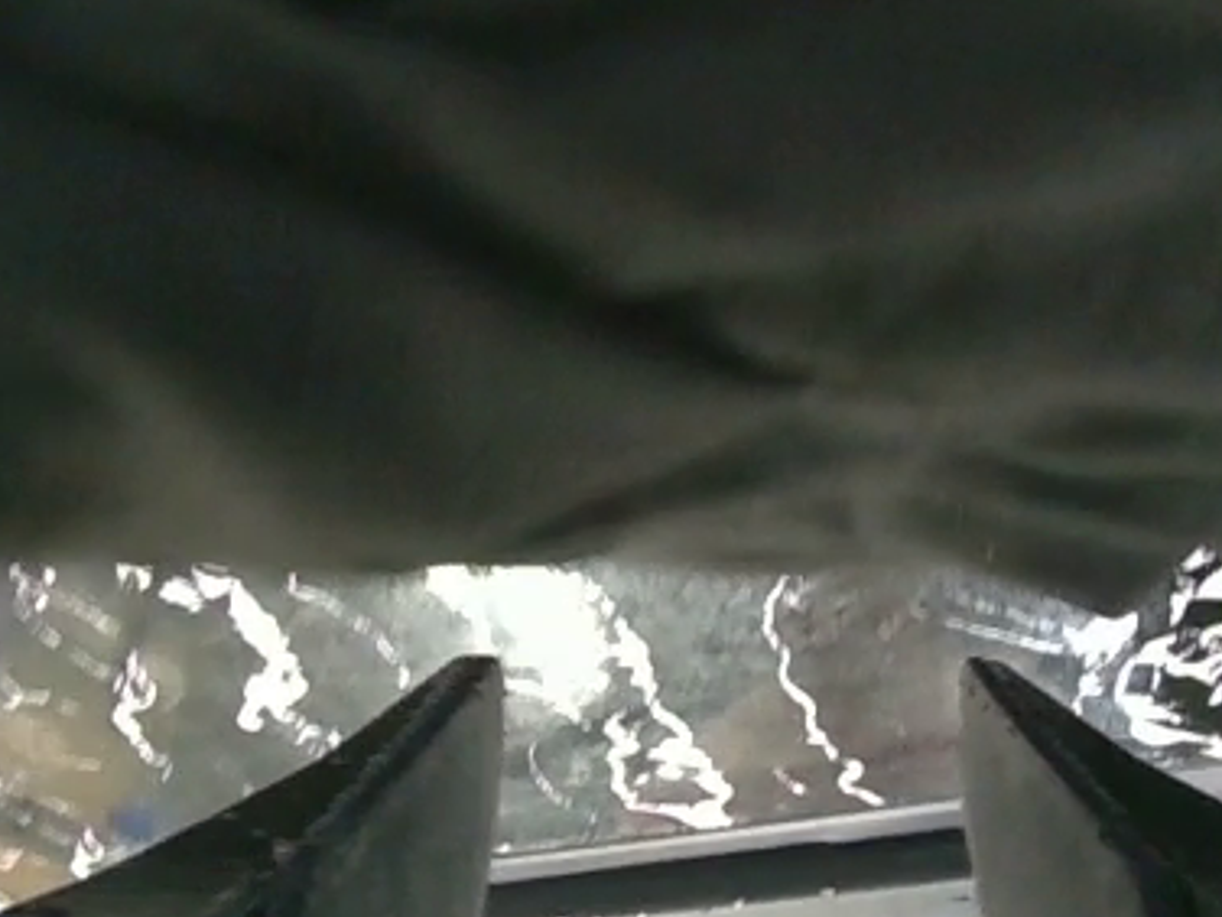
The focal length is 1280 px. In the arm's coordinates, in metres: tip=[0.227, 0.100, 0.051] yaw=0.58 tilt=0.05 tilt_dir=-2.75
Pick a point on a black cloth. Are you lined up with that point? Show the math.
Black cloth: pixel (1044, 160)
Going straight down, the gripper lands at: (741, 409)
Gap right in the image ~ 0.027 m
Gap up in the image ~ 0.067 m
Image right, in the arm's axes = (cos(yaw), sin(yaw)) = (cos(0.58), sin(0.58)) = (0.836, 0.548)
Image up, in the arm's axes = (-sin(yaw), cos(yaw)) = (-0.548, 0.836)
Move = gap right * image right + gap up * image up = 0.027 * (0.836, 0.548) + 0.067 * (-0.548, 0.836) = (-0.014, 0.071) m
Goal = tip + move = (0.227, 0.100) + (-0.014, 0.071) = (0.213, 0.171) m
Length of the move = sqrt((-0.014)**2 + 0.071**2) = 0.072 m
Lined up (within 0.02 m)? 0.072 >= 0.02, so no
